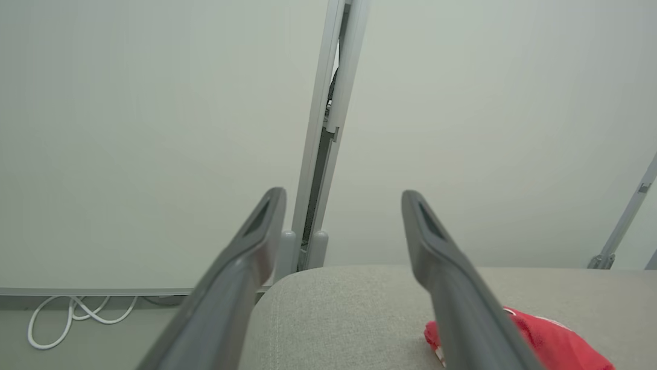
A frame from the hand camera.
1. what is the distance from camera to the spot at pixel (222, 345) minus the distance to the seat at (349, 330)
Something like -251 mm.
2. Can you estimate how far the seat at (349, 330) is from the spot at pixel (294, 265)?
approx 441 mm
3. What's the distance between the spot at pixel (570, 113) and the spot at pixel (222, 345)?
Estimated: 946 mm.
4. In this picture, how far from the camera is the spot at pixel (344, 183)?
Depth: 677 mm.
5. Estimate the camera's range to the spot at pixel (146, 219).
Its depth is about 611 mm.
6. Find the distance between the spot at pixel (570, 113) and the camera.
714 mm, roughly.
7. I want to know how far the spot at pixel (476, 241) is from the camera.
It's 831 mm away.
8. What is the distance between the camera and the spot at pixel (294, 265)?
About 740 mm.
